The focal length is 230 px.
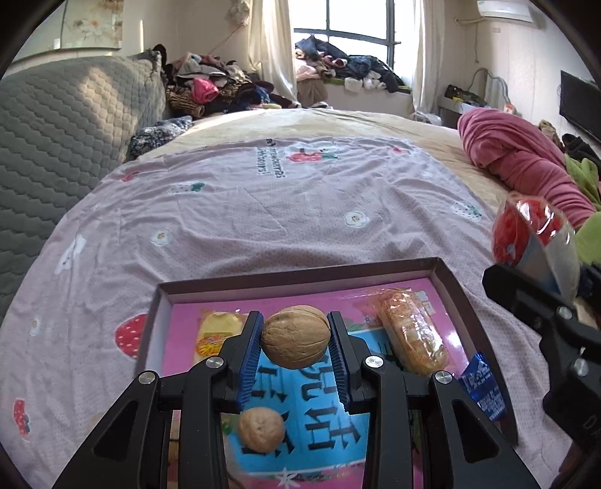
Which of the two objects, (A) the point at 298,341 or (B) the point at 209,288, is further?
(B) the point at 209,288

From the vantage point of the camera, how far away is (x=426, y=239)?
0.282 metres

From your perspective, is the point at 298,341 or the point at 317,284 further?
the point at 317,284

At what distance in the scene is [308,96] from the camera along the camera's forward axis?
1.927 meters

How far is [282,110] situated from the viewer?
1.130m

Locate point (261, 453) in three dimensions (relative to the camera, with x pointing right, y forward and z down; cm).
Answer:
(-2.6, 12.5, 14.3)

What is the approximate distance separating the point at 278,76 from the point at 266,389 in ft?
7.450

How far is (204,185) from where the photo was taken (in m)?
0.388

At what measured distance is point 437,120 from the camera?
6.064 ft

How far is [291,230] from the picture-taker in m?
0.292

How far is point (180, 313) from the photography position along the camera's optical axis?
208mm

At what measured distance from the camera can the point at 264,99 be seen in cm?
140.2

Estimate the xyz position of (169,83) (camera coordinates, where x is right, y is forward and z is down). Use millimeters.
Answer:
(-839, 1035, -1150)

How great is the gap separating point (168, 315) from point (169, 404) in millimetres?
164

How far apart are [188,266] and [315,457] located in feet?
0.774

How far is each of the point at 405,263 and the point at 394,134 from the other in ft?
2.568

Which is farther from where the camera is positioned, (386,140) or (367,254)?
(386,140)

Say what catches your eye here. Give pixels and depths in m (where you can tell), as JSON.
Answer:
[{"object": "blue wrapper", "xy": [483, 388]}, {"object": "rolled pink blanket", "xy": [526, 169]}, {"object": "shallow dark-rimmed tray", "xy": [301, 277], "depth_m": 0.220}, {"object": "wrapped bread roll", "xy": [411, 335], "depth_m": 0.166}, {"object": "grey quilted headboard", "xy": [56, 124]}, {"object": "walnut", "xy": [296, 337], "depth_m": 0.095}]
